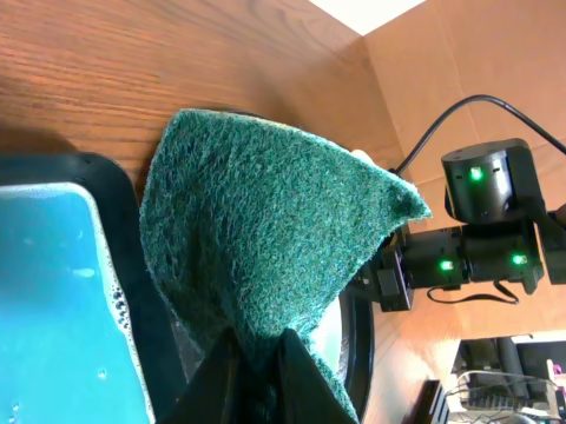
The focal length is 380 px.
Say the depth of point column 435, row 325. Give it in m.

Approximately 0.820 metres

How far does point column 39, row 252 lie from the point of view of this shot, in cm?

Approximately 21.0 centimetres

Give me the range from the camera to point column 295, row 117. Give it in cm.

Approximately 55.6 centimetres

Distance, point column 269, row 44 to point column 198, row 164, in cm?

Approximately 51.6 centimetres

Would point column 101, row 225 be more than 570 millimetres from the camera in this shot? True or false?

False

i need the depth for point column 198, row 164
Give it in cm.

Approximately 9.5 centimetres

